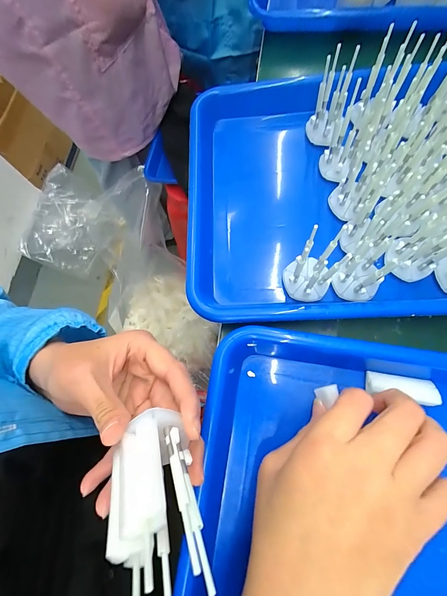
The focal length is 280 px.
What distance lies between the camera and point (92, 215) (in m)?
1.044

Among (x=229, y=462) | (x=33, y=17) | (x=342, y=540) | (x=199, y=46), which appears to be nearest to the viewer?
(x=342, y=540)

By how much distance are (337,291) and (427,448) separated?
125 mm

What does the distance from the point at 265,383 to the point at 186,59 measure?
79.4 cm

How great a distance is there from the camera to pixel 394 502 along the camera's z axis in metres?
0.140

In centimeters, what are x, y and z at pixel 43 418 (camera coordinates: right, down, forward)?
(-12.7, 8.5, 20.0)

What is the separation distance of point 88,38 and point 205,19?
1.172 feet

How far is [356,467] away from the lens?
0.146 metres

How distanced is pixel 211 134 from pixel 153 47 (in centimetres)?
35.3

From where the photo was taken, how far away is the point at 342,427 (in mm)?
160

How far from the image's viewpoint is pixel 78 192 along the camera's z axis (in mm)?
1021

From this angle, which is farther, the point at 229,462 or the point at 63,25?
the point at 63,25

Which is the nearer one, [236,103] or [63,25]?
[236,103]

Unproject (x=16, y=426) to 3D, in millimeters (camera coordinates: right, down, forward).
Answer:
(-131, 82, 180)

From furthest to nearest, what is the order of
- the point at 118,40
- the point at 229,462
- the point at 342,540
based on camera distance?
1. the point at 118,40
2. the point at 229,462
3. the point at 342,540

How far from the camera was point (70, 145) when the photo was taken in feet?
3.637

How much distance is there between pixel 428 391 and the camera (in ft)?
0.661

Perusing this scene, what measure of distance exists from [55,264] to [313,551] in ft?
3.746

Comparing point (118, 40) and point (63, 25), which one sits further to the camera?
point (118, 40)

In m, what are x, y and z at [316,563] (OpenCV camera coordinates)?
(0.044, 0.125, 0.133)

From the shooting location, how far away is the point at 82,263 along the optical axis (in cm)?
106.5

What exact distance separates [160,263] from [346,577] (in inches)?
33.11

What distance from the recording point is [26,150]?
1068 millimetres
